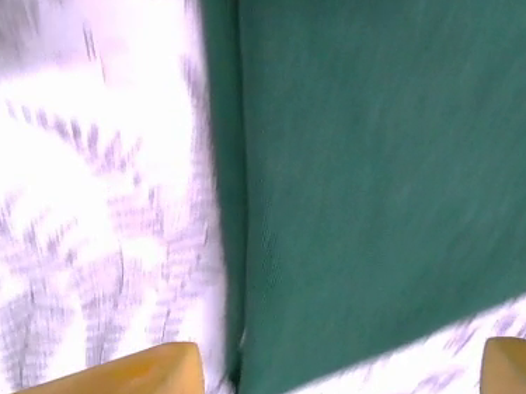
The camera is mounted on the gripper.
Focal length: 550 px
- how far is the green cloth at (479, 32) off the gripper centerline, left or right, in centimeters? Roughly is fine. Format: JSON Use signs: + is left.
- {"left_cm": -5}
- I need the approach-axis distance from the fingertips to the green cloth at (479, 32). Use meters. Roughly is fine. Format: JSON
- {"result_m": 0.11}
